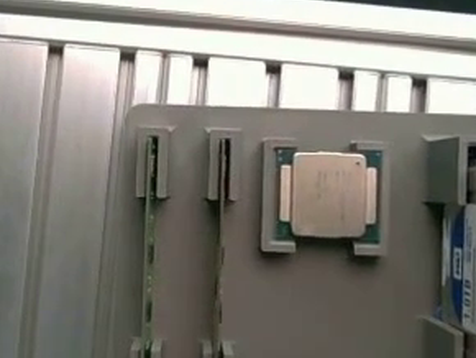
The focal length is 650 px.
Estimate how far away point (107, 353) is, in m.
0.347
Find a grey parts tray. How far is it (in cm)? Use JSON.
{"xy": [325, 309], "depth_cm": 34.0}
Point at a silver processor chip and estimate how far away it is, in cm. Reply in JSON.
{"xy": [329, 181], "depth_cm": 32.9}
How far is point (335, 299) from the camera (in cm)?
34.0
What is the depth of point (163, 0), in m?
0.356
